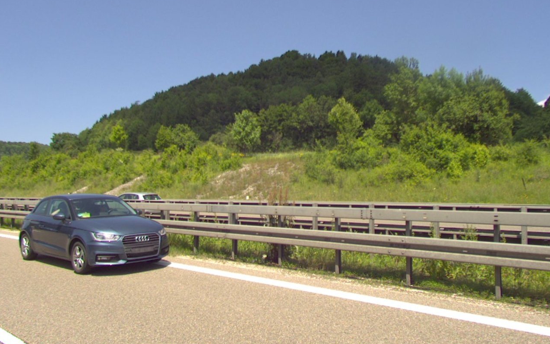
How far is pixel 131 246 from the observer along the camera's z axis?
8.14 metres

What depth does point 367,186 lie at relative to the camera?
111 feet

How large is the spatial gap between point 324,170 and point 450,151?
995 centimetres

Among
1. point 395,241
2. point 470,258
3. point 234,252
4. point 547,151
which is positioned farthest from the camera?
point 547,151

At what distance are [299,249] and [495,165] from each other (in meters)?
25.2

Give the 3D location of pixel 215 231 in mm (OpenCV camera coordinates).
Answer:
(-1324, 1289, 9493)

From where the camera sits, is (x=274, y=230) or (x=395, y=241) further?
(x=274, y=230)

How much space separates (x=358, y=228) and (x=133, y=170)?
5711 centimetres

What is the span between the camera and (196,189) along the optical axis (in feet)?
149

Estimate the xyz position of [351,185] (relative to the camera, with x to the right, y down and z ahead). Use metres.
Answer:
(6.16, 1.06, 34.86)

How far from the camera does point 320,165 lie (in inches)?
1601

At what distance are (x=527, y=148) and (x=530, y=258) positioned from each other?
2792cm

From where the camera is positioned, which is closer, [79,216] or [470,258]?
[470,258]

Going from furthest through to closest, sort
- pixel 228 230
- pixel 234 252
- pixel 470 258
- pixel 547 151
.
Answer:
pixel 547 151, pixel 234 252, pixel 228 230, pixel 470 258

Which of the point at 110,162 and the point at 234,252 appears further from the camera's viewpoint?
the point at 110,162

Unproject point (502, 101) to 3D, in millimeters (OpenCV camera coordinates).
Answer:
(24576, -7402, 47713)

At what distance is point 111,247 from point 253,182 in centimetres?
3609

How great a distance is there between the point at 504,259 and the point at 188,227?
21.7 feet

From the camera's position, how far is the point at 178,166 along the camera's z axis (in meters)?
53.8

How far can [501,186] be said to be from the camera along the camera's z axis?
28060 millimetres

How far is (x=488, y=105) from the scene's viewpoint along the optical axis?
47.0 meters

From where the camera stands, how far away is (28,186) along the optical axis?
240 ft

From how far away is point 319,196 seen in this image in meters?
35.2
